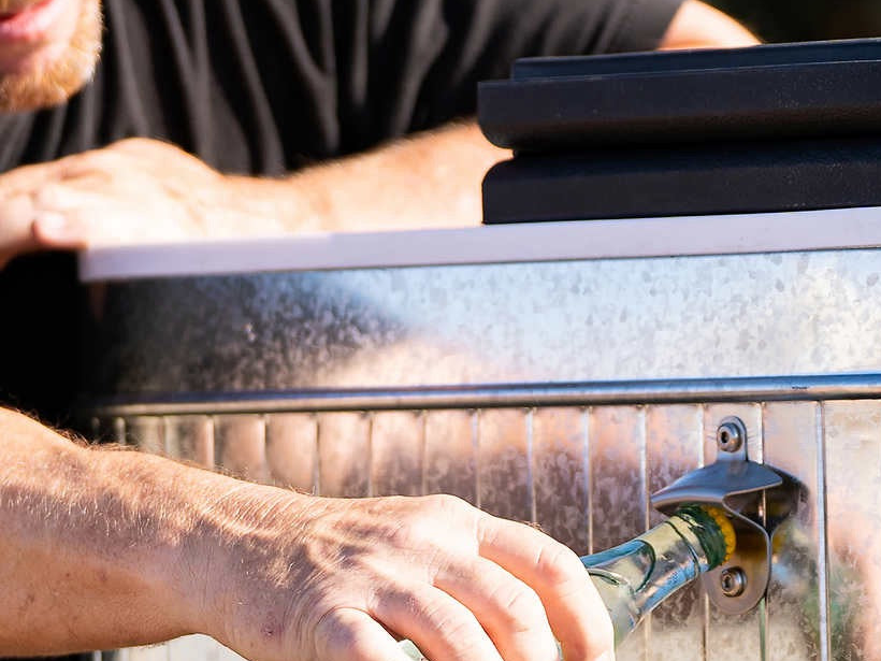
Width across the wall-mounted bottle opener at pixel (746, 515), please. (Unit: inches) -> 2.1 inches, roughly.
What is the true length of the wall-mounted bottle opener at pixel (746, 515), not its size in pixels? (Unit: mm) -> About 81 millimetres.
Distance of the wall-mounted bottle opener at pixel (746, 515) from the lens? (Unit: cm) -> It's 123.6 centimetres away.
